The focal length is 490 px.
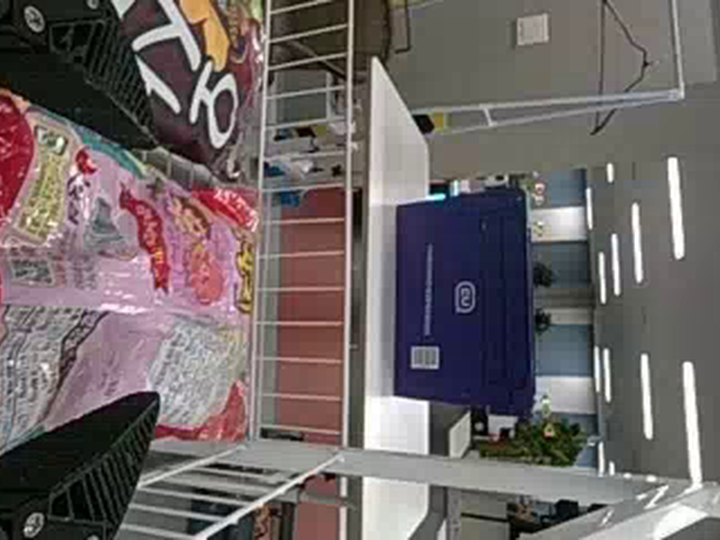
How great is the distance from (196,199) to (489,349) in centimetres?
96.0

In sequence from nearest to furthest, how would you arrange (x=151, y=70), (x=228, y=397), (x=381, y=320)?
1. (x=151, y=70)
2. (x=228, y=397)
3. (x=381, y=320)

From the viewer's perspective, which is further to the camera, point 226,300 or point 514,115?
point 514,115

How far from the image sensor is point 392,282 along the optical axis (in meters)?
1.249

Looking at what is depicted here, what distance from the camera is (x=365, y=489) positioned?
3.418 feet

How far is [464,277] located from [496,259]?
8.5cm

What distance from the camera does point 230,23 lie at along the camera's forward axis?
31.9cm

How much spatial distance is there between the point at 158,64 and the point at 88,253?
4.88 inches

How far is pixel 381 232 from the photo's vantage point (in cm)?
120.0

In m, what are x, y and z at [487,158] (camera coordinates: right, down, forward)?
(0.634, -0.556, 2.445)

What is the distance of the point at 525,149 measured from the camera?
7.652ft

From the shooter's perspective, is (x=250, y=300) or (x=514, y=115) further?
(x=514, y=115)

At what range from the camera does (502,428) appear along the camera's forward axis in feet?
26.005

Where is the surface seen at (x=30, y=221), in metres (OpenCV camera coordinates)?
(-0.121, -0.018, 0.176)

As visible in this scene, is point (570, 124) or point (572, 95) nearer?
point (572, 95)

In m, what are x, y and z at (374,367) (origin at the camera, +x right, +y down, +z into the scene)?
(0.033, 0.225, 1.125)

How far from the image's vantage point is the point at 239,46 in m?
0.335

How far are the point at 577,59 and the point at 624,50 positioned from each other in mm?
167

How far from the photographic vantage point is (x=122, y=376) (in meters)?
0.214

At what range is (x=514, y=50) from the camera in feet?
6.711

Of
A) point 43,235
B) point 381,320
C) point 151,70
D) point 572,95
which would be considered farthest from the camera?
point 572,95

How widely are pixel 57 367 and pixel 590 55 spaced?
7.265ft

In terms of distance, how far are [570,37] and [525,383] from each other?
156.4 cm
